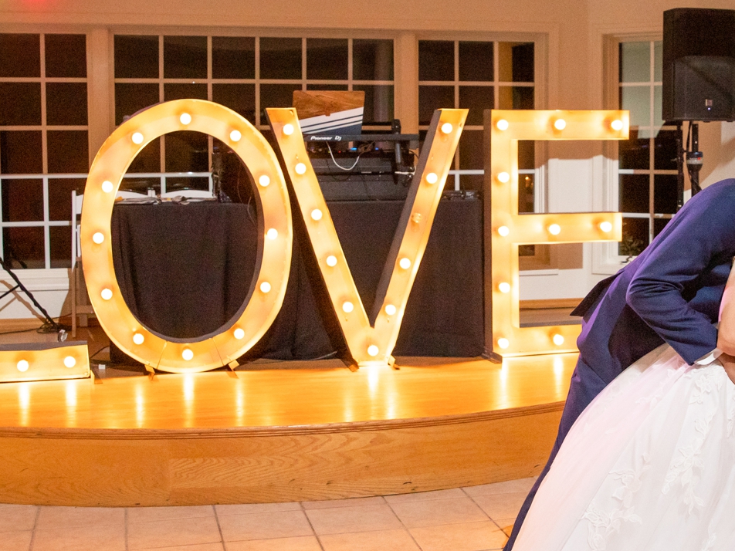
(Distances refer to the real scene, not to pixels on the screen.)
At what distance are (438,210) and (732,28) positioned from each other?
233 centimetres

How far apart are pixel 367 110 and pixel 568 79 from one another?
1.49 meters

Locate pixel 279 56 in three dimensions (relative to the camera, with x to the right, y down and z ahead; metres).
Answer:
(-0.62, -1.57, 8.74)

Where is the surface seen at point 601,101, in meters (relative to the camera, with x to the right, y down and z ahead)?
(1.72, -1.28, 8.70)

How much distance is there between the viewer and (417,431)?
5198 millimetres

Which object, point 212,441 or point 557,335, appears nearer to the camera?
point 212,441

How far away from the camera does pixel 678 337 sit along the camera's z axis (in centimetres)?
283

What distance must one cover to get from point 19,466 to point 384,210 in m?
2.39

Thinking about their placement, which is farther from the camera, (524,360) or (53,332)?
(53,332)

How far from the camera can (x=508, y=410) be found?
5.33m

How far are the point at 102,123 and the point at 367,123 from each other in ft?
5.94

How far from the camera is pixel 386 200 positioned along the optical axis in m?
6.70

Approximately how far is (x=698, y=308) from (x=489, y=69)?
614cm

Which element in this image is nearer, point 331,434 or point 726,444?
point 726,444

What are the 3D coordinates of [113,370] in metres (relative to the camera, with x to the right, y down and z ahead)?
(-1.30, 0.49, 6.49)

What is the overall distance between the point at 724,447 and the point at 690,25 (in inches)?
192

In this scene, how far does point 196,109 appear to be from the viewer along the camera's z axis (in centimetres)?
598

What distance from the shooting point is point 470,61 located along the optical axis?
8.91 m

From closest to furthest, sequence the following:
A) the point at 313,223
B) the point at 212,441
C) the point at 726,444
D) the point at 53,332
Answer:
the point at 726,444 < the point at 212,441 < the point at 313,223 < the point at 53,332

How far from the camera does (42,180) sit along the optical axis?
8649 millimetres

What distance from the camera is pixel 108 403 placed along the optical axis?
5631 millimetres

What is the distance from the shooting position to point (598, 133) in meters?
6.24

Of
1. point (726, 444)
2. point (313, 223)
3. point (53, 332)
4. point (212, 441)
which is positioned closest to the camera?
point (726, 444)
